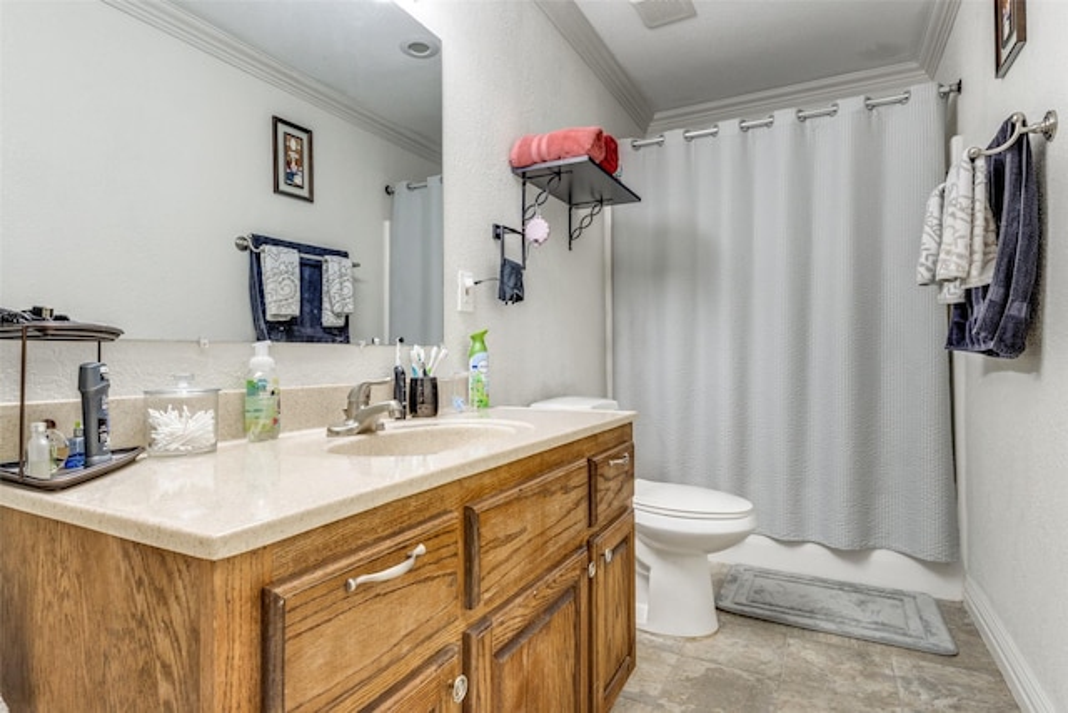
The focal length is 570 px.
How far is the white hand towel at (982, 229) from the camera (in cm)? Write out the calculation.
Opposite edges: (985, 156), (976, 287)
True size across the view ≈ 36.8 cm
Apparent size = sqrt((985 - 976)^2 + (287 - 156)^2) = 131 px
Depth = focal length * true size / apparent size = 570 * 36.8 / 131 = 160.1 cm
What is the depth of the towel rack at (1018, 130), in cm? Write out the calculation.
Opposite edges: (966, 150), (1057, 127)
True size across the view ≈ 23.2 cm
Apparent size = sqrt((1057 - 966)^2 + (150 - 127)^2) = 94 px
Depth = focal length * true size / apparent size = 570 * 23.2 / 94 = 140.7 cm
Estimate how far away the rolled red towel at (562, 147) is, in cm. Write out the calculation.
Opposite edges: (509, 151), (603, 142)
True size across the view ≈ 30.4 cm
Apparent size = sqrt((603 - 509)^2 + (151 - 142)^2) = 94 px
Depth = focal length * true size / apparent size = 570 * 30.4 / 94 = 184.3 cm
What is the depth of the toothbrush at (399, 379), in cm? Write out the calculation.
Opposite edges: (399, 338), (399, 419)
True size across the view ≈ 20.4 cm
Apparent size = 419 - 338 = 81 px
Depth = focal length * true size / apparent size = 570 * 20.4 / 81 = 143.6 cm
